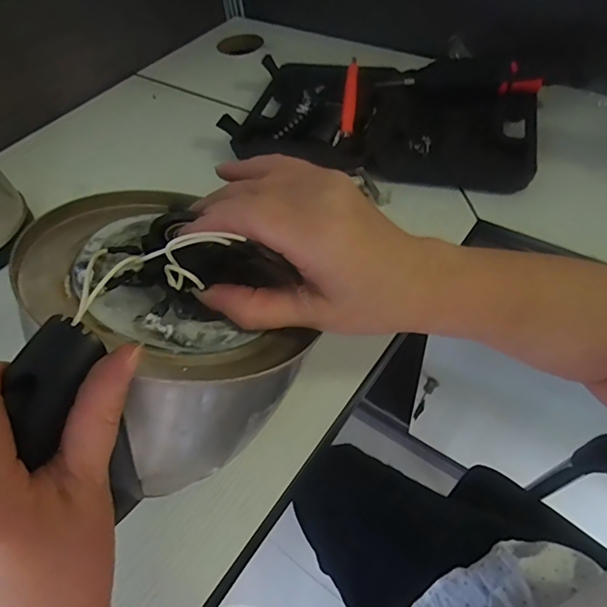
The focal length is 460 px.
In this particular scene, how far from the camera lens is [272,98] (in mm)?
636

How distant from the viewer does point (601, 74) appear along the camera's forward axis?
554 millimetres

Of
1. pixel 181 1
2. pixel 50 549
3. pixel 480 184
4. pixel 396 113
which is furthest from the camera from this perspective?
pixel 181 1

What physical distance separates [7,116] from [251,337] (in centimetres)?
66.3

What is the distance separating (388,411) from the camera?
1.038 m

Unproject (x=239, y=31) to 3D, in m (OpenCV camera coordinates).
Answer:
(-0.112, -0.476, 0.807)

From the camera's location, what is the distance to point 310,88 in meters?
0.631

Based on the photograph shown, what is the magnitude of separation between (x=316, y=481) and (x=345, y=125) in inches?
16.99

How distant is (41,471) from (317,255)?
127mm

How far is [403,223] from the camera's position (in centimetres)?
49.2

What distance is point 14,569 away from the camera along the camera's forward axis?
5.41 inches

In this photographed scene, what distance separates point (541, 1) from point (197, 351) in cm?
61.7

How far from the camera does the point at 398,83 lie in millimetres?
575

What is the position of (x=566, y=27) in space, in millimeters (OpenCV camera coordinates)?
(312, -329, 548)

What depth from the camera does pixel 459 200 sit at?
19.24 inches

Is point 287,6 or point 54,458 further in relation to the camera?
point 287,6

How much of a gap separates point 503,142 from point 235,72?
0.444 metres

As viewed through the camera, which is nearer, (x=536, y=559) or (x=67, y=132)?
(x=536, y=559)

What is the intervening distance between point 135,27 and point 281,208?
72.8cm

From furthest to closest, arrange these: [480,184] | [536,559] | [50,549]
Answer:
1. [480,184]
2. [536,559]
3. [50,549]

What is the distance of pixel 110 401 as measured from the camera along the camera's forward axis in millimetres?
163

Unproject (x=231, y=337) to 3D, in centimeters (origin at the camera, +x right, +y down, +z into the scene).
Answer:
(-3.3, 1.6, 21.5)

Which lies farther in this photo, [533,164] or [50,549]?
[533,164]
